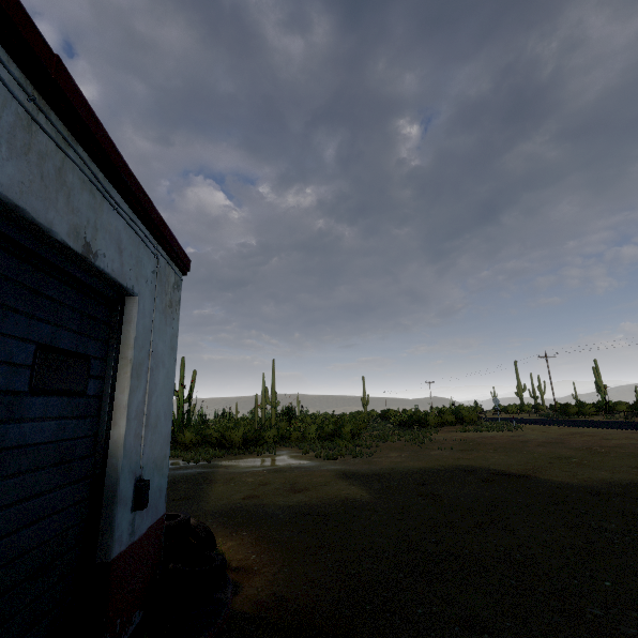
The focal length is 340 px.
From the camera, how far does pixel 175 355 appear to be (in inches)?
185

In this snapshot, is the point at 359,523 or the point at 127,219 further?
the point at 359,523

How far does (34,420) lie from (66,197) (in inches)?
60.4

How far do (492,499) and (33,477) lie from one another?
922 centimetres

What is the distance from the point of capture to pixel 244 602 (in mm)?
3964

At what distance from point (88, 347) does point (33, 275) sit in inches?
32.5

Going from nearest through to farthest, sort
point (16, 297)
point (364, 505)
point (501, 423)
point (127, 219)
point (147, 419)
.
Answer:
point (16, 297), point (127, 219), point (147, 419), point (364, 505), point (501, 423)

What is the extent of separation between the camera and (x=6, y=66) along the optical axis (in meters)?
1.86

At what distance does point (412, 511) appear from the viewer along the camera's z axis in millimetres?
7686

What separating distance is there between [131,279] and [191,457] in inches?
737

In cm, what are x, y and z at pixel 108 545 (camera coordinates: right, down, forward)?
(-181, 195, 297)

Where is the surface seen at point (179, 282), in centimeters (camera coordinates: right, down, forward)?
(-200, -53, 491)

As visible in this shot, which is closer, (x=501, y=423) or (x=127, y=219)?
(x=127, y=219)

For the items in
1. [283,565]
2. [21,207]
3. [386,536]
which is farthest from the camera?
[386,536]

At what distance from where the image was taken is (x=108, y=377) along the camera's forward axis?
10.5 ft

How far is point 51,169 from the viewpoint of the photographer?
224 centimetres

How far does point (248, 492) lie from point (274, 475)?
9.07ft

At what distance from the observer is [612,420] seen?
33.8m

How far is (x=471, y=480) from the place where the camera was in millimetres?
10606

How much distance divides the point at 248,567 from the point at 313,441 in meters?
22.9

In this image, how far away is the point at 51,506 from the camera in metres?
2.48

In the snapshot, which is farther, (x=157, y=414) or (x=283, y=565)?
(x=283, y=565)

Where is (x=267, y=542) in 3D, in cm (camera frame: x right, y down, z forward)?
(-91, 391, 602)
